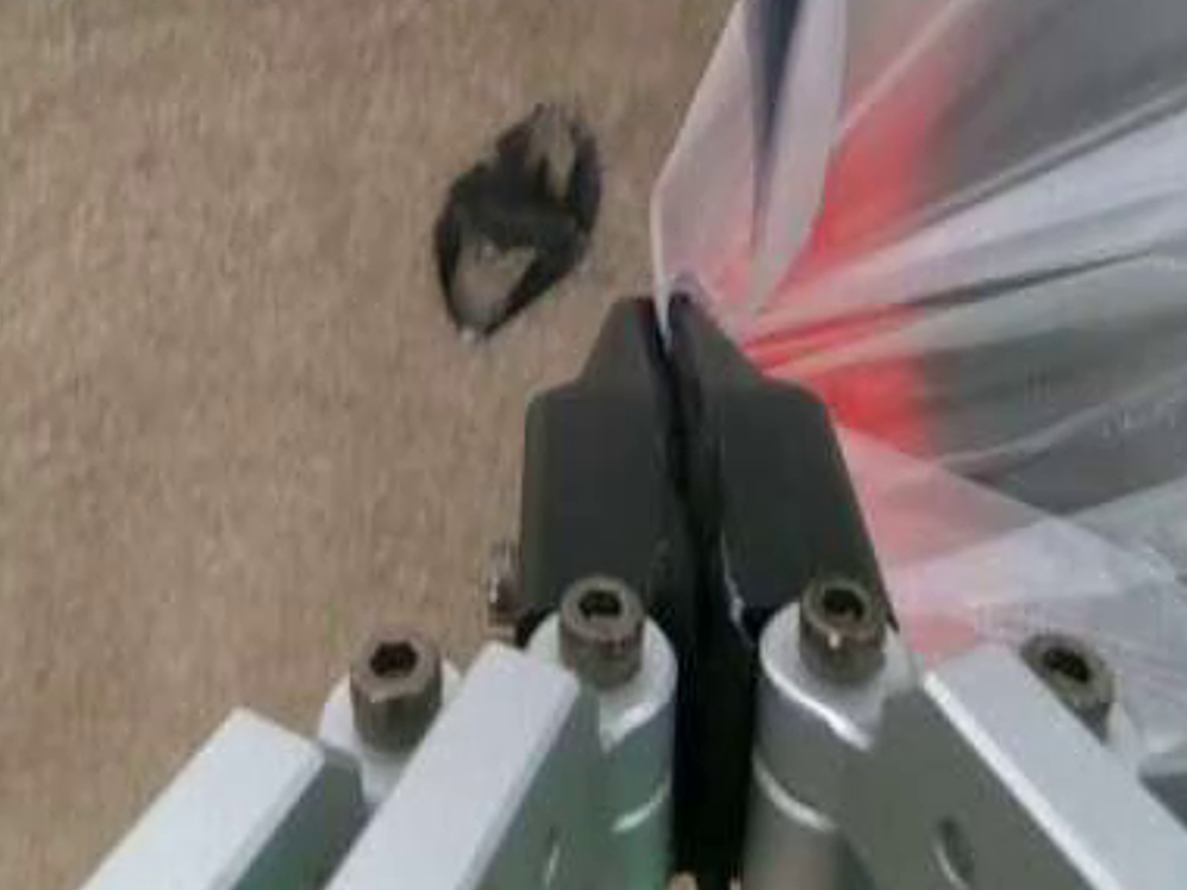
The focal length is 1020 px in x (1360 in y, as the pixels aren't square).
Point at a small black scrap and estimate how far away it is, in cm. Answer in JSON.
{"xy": [516, 226], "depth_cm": 49.4}
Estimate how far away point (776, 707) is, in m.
0.086
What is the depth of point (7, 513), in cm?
41.8
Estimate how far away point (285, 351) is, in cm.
45.6
